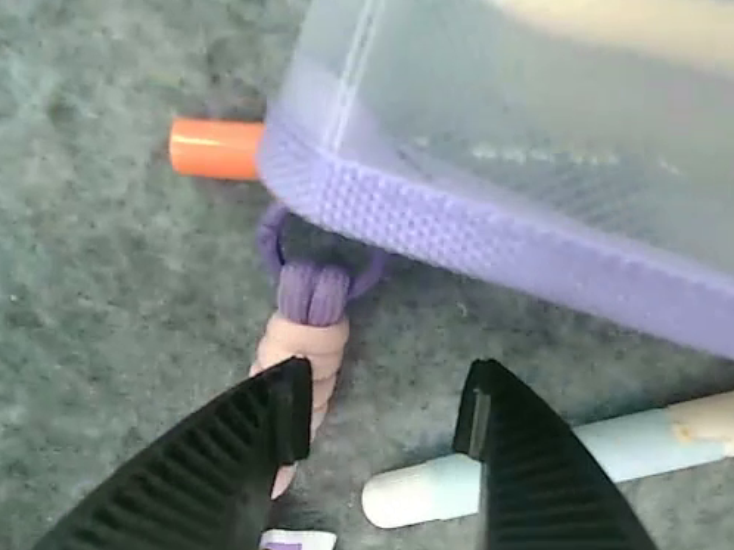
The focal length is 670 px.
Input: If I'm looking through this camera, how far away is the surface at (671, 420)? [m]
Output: About 0.149 m.
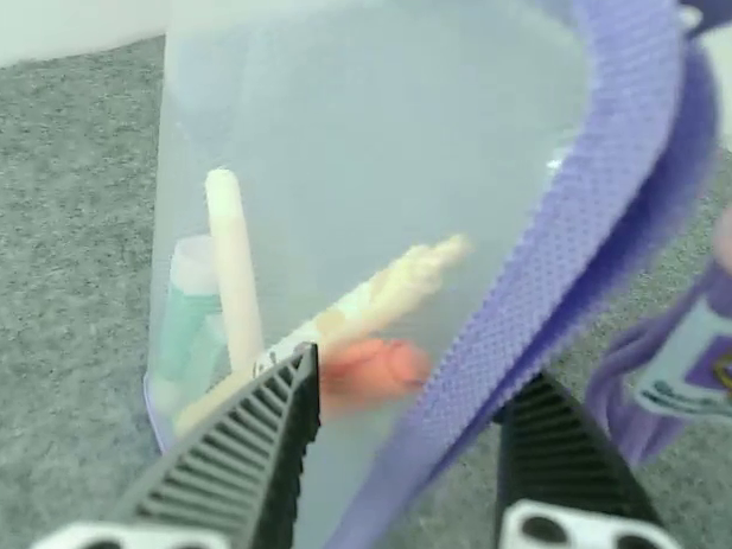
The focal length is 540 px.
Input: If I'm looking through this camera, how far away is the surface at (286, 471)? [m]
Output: About 0.096 m.
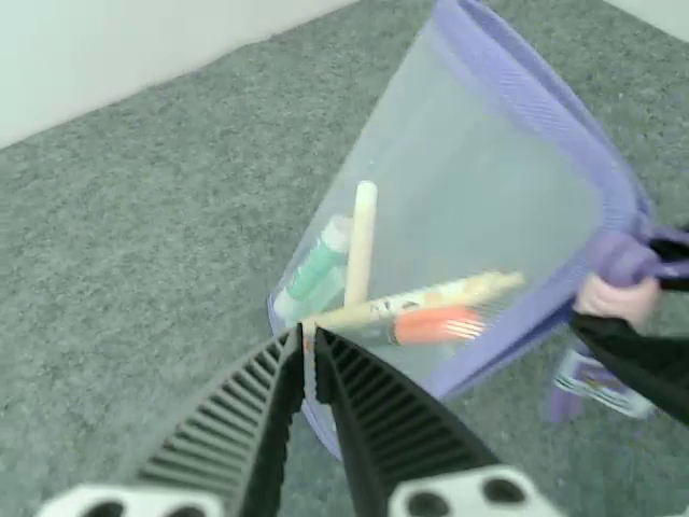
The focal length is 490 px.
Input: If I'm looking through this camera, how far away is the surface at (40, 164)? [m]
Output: About 0.295 m.
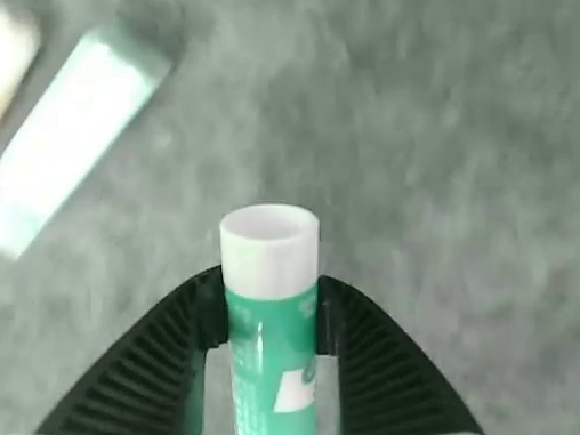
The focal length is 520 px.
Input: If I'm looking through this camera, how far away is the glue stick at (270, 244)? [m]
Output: About 0.111 m.
